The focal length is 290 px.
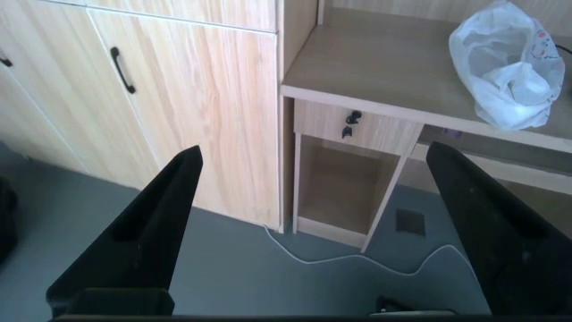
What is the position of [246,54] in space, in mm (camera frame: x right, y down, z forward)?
(-77, -227, 586)

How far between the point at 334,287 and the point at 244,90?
71.1 cm

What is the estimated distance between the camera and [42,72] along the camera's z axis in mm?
802

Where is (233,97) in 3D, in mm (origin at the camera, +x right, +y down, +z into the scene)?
(-116, -161, 670)

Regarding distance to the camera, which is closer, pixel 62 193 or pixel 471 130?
pixel 471 130

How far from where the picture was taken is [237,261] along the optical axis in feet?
3.413

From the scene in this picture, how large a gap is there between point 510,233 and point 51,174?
1.603 meters

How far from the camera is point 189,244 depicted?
3.537 feet

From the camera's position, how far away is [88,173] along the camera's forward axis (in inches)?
46.65

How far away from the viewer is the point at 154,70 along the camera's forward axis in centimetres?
67.9

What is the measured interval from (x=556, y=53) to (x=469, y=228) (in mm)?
737

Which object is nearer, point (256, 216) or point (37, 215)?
point (256, 216)

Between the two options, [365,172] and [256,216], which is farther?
[365,172]

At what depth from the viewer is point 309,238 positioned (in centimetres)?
109.0

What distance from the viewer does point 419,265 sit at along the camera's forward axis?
1022 millimetres

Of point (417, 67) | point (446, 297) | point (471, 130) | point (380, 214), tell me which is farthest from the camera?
point (446, 297)

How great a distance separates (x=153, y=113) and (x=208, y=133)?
0.531 ft

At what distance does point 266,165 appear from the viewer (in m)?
0.808

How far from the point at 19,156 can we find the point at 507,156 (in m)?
1.826

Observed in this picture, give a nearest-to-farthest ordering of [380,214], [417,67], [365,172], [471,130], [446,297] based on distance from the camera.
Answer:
[471,130], [417,67], [380,214], [446,297], [365,172]

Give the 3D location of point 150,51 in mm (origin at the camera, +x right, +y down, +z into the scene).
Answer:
(-297, -258, 646)

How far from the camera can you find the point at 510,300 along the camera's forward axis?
0.081 m

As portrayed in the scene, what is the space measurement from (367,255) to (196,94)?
78.8 centimetres
